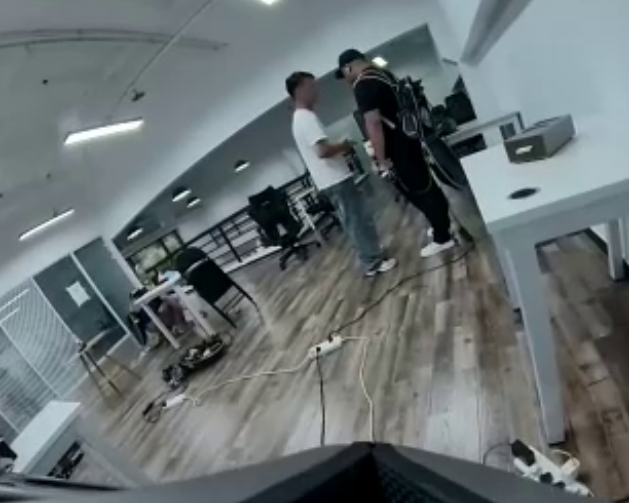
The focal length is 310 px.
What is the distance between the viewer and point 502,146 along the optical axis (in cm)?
105.1

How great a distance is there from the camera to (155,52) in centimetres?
396.2

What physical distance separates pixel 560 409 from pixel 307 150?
8.163 ft

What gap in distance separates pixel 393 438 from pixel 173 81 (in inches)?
238.17

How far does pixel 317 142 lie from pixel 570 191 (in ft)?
7.373

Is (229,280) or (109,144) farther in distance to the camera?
(109,144)

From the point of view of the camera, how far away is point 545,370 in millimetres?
589

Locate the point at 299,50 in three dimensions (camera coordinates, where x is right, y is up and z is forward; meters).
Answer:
(-0.320, 3.014, 4.391)

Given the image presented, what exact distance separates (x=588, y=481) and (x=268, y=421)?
1543 millimetres

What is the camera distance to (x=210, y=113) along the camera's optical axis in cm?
519.0

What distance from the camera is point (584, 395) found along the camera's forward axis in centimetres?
73.5

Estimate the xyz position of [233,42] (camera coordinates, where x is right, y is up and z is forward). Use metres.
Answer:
(-1.367, 3.299, 4.587)

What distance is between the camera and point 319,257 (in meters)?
4.175

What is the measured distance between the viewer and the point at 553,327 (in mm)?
1080

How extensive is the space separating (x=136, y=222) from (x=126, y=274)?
109.8 cm

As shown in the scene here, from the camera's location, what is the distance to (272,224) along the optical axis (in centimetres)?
426.0

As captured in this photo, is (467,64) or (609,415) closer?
(609,415)

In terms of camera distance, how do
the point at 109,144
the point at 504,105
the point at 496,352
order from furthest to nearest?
the point at 109,144, the point at 504,105, the point at 496,352

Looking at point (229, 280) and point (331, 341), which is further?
point (229, 280)

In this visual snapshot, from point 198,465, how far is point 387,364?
1270mm

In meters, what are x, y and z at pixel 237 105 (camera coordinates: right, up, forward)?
(-1.300, 2.384, 5.014)

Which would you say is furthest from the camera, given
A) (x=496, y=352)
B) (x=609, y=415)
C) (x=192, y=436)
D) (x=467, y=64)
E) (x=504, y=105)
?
(x=467, y=64)

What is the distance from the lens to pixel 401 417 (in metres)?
1.149
